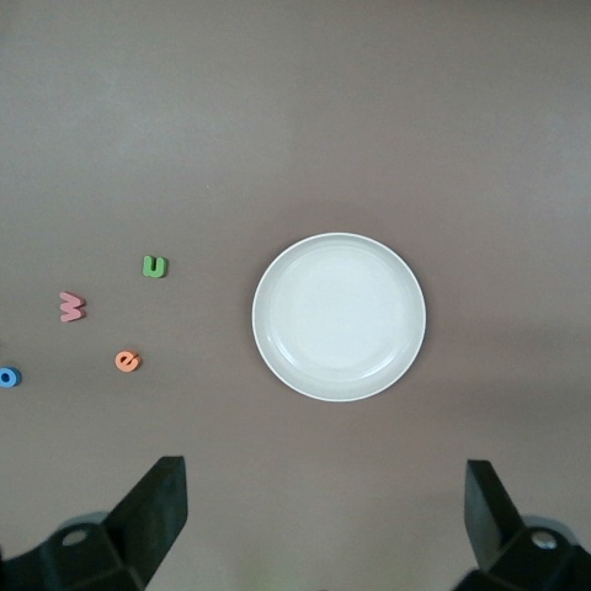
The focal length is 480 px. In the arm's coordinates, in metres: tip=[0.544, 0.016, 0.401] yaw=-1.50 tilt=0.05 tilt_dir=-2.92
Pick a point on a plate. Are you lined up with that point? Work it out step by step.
Plate: pixel (337, 310)
Spot straight below the gripper: (346, 293)
Error right in the image ≈ -0.010 m
Error up in the image ≈ -0.020 m
Image right, in the arm's axes = (cos(yaw), sin(yaw)) = (cos(-1.50), sin(-1.50)) = (0.071, -0.997)
Image up, in the arm's axes = (-sin(yaw), cos(yaw)) = (0.997, 0.071)
Move = error right × image right + error up × image up = -0.010 × (0.071, -0.997) + (-0.020) × (0.997, 0.071) = (-0.021, 0.009) m
Goal = tip + move = (0.544, 0.016) + (-0.021, 0.009) = (0.523, 0.025) m
Length of the move = √((-0.021)² + 0.009²) = 0.023 m
Lined up (within 0.02 m)? 0.023 ≥ 0.02, so no
